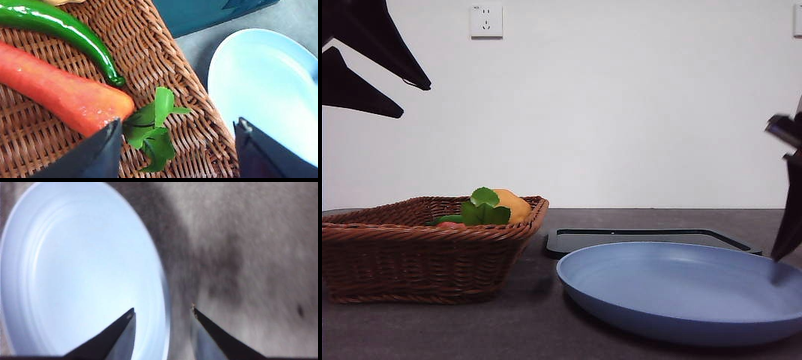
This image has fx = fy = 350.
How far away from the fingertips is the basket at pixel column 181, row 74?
148 millimeters.

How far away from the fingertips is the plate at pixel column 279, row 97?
294 millimeters.

